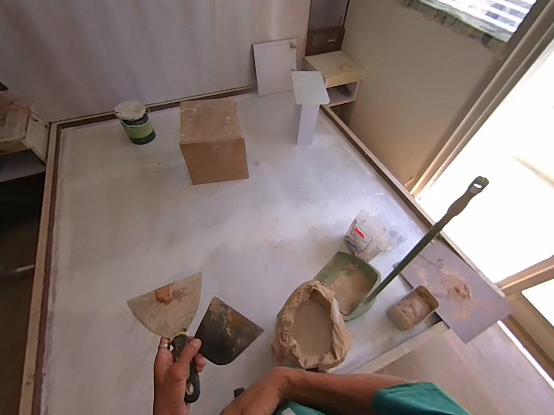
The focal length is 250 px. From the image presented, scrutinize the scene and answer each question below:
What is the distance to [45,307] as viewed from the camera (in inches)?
40.48

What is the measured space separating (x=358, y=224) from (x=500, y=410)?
114.2 cm

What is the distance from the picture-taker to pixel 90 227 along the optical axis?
4.178 feet

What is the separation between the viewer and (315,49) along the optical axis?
82.56 inches

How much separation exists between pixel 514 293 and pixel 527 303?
0.226 feet

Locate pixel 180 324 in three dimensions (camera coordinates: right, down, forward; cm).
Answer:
(-18.2, 22.2, 47.6)

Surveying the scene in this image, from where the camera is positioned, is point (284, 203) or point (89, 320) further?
point (284, 203)

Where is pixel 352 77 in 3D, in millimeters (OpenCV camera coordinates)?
(629, -1083, 2094)

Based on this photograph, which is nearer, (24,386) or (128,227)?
(24,386)

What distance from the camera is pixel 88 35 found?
60.93 inches

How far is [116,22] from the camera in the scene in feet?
5.172

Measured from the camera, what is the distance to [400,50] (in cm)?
168.6

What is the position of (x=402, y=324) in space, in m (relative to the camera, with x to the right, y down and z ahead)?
(0.515, 0.483, 1.038)

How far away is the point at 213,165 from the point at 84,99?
1.146 meters

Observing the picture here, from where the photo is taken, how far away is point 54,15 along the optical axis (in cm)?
143.2

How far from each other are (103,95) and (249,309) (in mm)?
1787

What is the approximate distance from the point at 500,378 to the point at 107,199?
2.273m

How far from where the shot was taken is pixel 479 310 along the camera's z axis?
110.6 cm

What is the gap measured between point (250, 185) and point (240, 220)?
0.805 feet

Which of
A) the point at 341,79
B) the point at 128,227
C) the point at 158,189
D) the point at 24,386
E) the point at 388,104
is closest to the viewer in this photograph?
the point at 24,386

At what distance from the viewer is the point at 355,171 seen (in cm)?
160.2

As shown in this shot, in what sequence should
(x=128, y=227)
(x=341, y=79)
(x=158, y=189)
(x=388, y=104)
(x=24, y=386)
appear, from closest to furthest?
1. (x=24, y=386)
2. (x=128, y=227)
3. (x=158, y=189)
4. (x=388, y=104)
5. (x=341, y=79)
